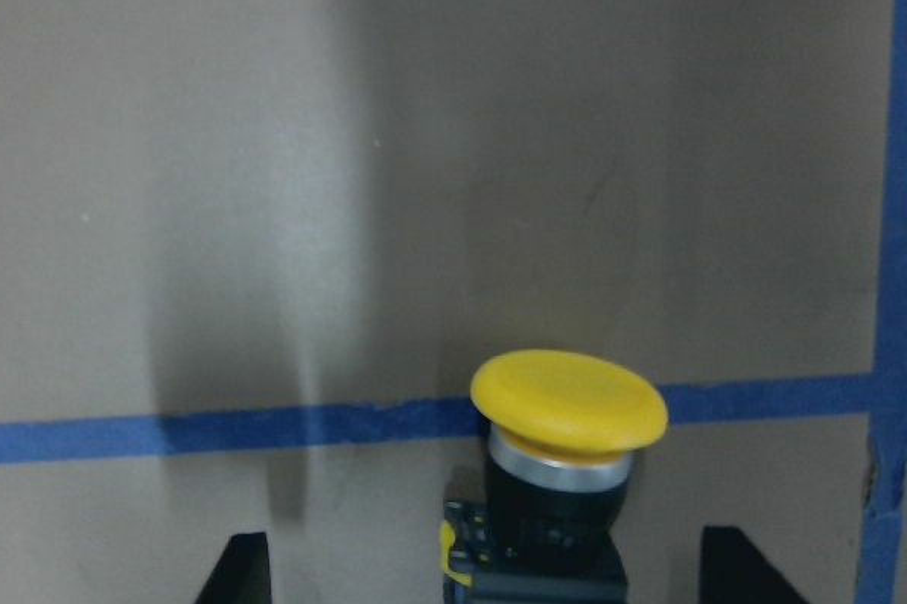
[request] What vertical offset, in the gripper frame, lies between the yellow button and the gripper's approach axis in cm?
[reply] The yellow button is 3.9 centimetres up.
[request] Should the TCP slide left or right to align with the yellow button?
[reply] Confirmed: right.
[request] What is the distance between the camera and the yellow button in cm?
[reply] That's 13.6 centimetres.
